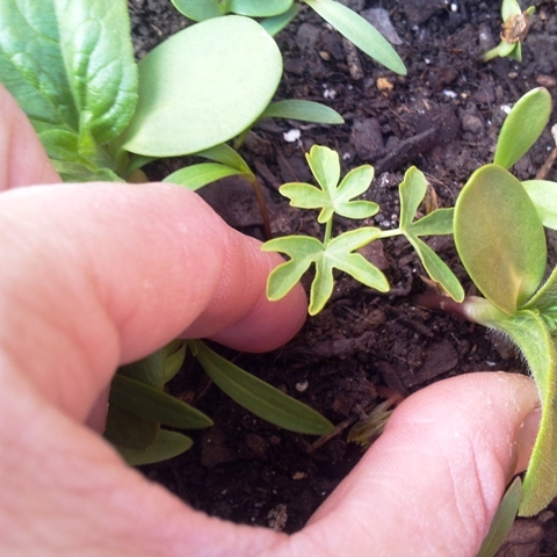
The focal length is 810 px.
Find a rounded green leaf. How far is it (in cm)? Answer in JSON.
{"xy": [203, 87], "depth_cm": 13.7}
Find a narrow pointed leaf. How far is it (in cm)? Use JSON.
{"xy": [554, 434], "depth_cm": 13.7}
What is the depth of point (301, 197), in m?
0.13
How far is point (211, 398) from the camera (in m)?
0.16
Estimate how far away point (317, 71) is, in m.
0.18
